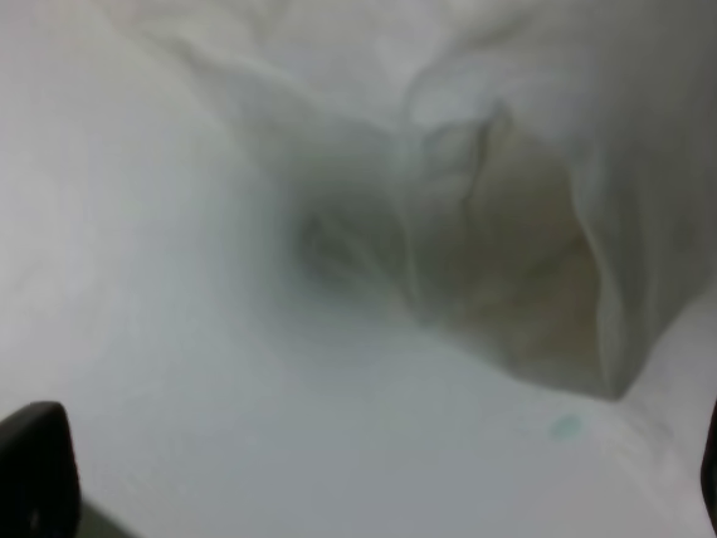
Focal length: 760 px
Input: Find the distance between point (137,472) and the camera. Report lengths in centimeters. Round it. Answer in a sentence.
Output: The camera is 21 centimetres from point (137,472).
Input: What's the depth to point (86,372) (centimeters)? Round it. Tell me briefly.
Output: Close to 20 centimetres.
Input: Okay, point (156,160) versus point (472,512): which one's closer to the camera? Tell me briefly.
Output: Looks like point (156,160).
